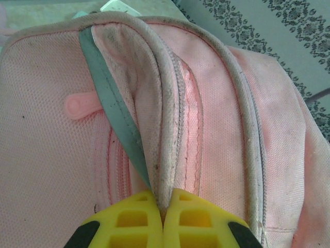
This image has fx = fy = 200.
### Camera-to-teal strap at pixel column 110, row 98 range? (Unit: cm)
9.7 cm

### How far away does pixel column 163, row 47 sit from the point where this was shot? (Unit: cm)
8.4 cm

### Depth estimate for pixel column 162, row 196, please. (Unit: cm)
8.1 cm

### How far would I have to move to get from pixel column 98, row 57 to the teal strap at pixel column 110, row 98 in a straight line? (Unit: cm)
2.2 cm

